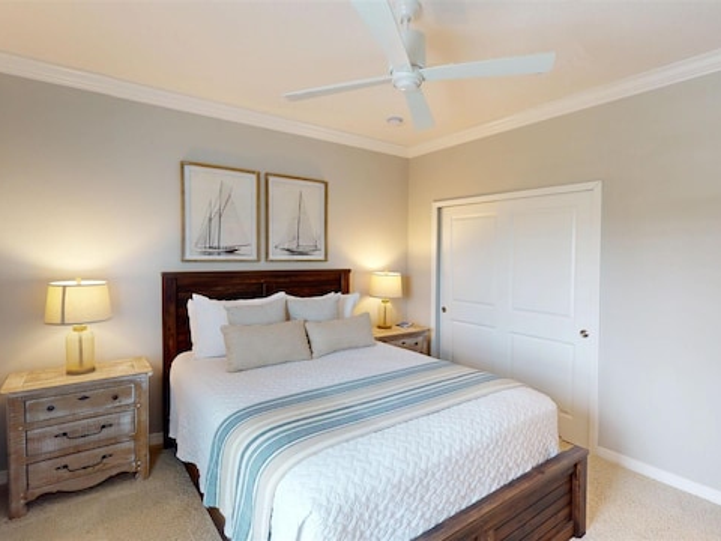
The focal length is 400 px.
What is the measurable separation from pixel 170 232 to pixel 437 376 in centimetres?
218

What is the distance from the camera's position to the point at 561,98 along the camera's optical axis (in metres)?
3.04

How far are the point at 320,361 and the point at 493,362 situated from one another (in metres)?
1.82

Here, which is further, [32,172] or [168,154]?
[168,154]

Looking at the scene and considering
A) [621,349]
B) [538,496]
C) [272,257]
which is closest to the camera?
[538,496]

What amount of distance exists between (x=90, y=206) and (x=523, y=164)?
3.32 meters

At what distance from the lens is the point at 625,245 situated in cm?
283

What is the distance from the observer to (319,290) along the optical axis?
3.73m

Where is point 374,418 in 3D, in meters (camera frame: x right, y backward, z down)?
(0.06, -1.76, 0.66)

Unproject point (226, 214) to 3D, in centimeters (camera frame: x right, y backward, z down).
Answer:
(-110, -319, -46)

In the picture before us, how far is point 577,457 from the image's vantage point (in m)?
2.07

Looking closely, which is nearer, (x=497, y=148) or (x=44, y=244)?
(x=44, y=244)

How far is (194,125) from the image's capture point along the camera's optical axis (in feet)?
9.90

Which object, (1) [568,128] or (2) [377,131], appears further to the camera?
(2) [377,131]

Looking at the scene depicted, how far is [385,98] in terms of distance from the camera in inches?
119

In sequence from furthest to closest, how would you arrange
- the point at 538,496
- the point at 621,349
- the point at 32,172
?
the point at 621,349, the point at 32,172, the point at 538,496

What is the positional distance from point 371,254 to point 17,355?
2.96m

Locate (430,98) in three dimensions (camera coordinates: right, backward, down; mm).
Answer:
(515, -2998, -1287)

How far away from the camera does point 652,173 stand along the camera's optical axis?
8.85 feet

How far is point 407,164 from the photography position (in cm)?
445

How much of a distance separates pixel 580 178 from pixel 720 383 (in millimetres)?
1574

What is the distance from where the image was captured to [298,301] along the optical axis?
3121mm

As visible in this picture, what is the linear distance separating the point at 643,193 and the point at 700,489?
6.18 feet
